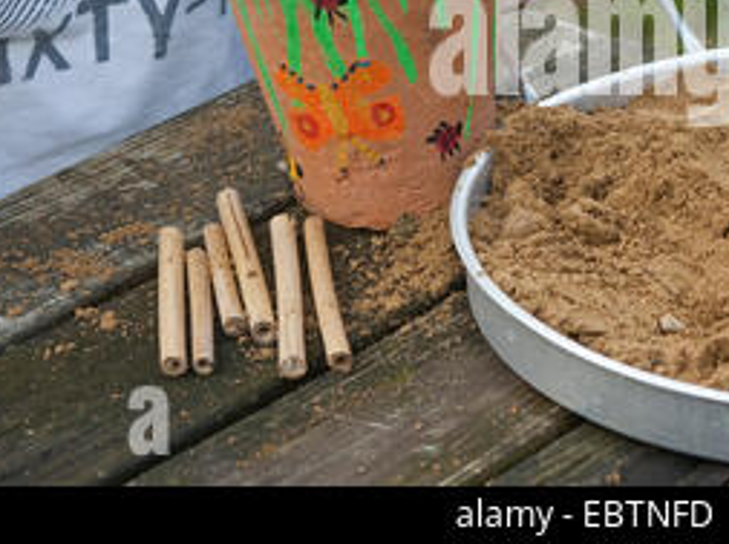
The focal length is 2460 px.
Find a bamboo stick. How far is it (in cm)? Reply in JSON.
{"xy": [289, 297], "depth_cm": 128.7}
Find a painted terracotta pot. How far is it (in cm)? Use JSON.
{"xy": [364, 27], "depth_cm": 129.2}
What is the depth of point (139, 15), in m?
1.60
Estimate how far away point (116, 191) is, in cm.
142.6
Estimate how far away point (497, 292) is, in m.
1.21
